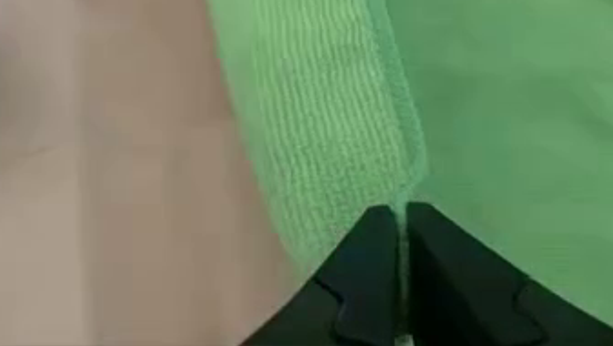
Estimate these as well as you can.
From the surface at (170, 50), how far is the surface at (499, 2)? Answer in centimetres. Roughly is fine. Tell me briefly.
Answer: Estimated: 15 cm.
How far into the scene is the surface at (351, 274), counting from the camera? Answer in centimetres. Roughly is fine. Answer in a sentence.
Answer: I'd estimate 8 cm.
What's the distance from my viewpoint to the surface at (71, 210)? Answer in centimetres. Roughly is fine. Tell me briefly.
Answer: About 23 cm from the camera.
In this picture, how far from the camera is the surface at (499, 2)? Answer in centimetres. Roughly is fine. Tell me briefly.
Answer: About 25 cm.
